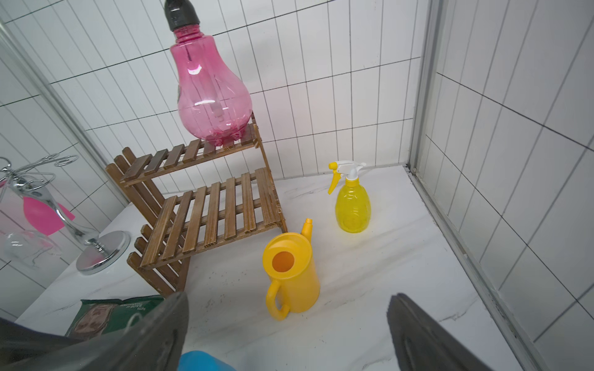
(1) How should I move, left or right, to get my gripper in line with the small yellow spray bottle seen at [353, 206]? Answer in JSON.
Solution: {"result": "right"}
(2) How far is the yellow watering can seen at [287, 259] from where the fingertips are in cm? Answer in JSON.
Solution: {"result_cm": 30.7}
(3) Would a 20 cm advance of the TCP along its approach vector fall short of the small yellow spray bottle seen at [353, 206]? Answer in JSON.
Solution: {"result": true}
